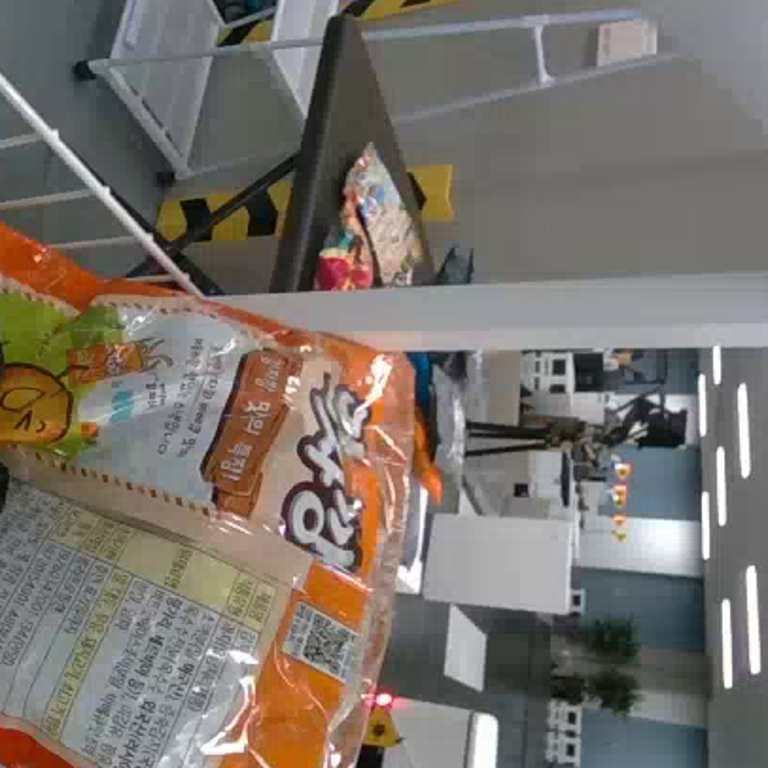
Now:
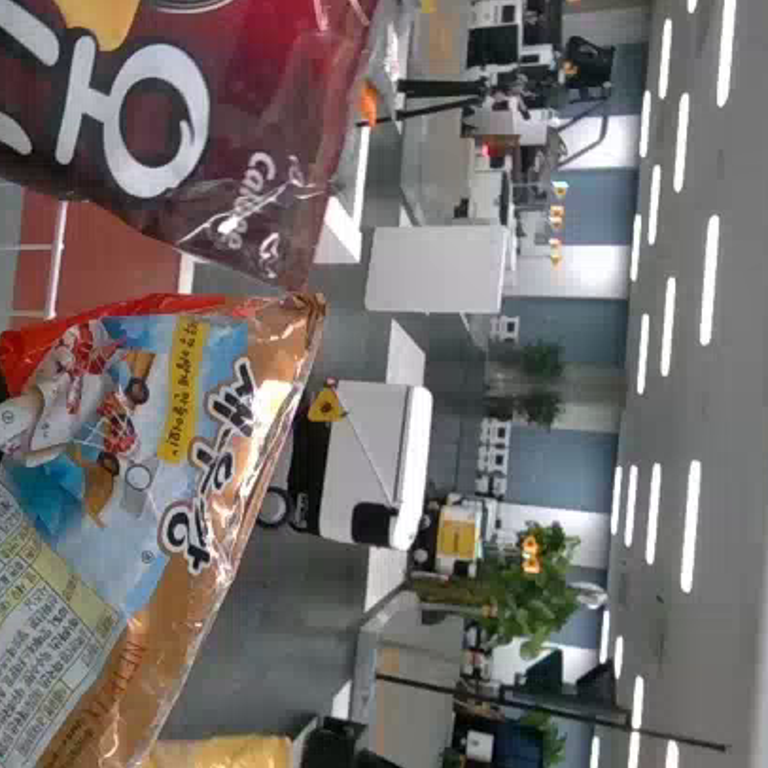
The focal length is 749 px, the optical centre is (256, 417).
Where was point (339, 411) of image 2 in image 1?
[393, 736]
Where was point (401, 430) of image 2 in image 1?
[464, 767]
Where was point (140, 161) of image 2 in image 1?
out of view
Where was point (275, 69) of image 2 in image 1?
out of view
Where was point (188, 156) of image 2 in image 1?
out of view
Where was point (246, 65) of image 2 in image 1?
out of view
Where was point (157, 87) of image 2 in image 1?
out of view
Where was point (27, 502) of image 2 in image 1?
out of view
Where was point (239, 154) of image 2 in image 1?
out of view
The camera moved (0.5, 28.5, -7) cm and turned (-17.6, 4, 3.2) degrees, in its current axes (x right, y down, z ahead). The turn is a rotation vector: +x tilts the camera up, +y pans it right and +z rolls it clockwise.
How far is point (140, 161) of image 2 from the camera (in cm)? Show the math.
Match in image 1: out of view, so can't triangulate
Estimated depth ≈ 25.0 cm
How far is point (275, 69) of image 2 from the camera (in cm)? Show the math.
Match in image 1: out of view, so can't triangulate
Estimated depth ≈ 25.8 cm
